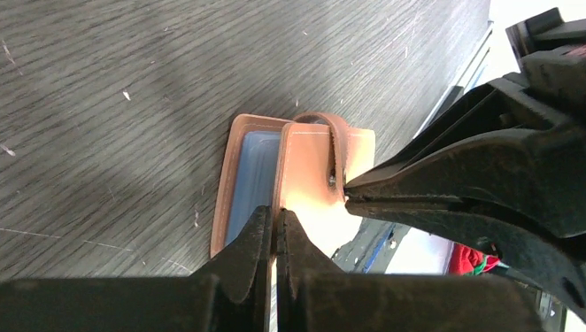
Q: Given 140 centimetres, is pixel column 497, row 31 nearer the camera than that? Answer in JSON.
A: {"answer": true}
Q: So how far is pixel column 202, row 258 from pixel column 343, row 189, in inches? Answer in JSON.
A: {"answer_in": 2.8}
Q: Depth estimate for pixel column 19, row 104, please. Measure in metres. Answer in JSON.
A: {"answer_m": 0.089}
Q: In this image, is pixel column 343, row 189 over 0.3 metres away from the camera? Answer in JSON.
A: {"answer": false}
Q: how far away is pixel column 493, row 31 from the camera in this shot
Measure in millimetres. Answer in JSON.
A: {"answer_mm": 628}
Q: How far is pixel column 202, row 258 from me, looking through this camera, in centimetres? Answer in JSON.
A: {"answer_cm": 15.7}
